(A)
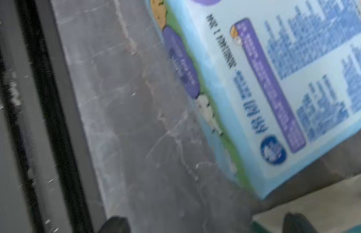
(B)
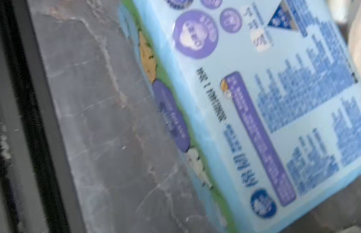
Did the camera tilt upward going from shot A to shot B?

yes

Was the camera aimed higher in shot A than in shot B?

no

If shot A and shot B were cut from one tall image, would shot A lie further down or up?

down

